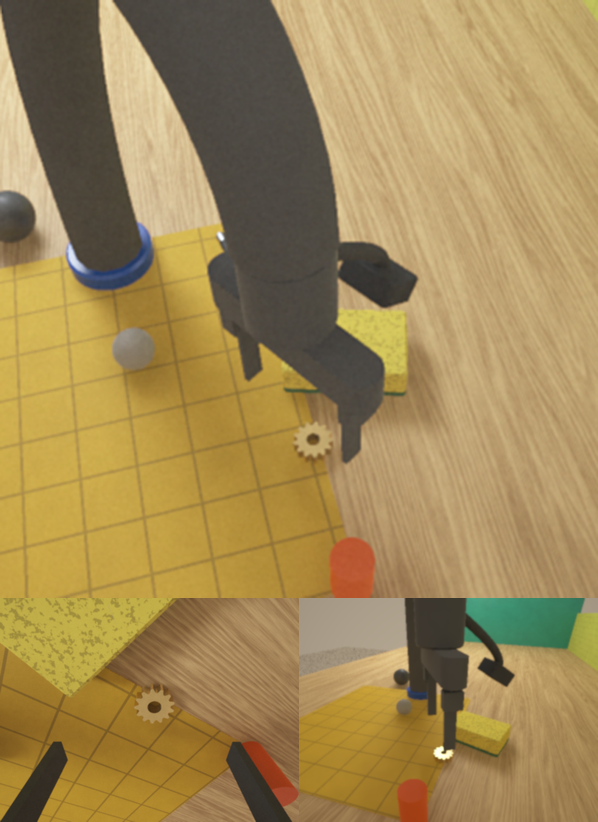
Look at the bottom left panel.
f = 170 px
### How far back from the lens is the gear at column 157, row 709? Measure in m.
0.16m.

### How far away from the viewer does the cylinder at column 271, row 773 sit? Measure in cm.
15cm.

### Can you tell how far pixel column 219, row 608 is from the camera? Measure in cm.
12cm.

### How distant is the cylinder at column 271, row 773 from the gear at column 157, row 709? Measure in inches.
5in.

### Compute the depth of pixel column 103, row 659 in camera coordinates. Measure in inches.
4in.

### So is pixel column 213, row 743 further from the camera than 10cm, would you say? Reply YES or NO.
YES.

